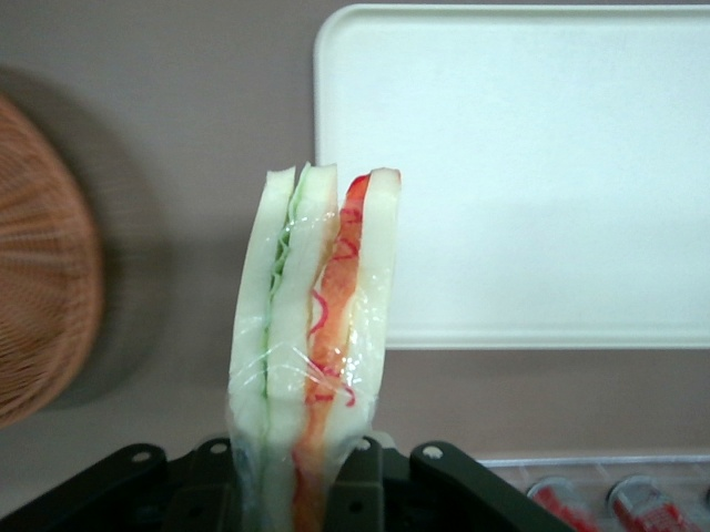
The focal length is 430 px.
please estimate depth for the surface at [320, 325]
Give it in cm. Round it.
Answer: 12 cm
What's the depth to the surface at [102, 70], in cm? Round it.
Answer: 33 cm
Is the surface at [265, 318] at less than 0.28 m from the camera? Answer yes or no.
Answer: Yes
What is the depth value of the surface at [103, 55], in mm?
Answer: 325 mm
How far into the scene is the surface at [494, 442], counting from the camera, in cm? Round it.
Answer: 41 cm
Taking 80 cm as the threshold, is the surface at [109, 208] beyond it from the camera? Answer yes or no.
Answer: No
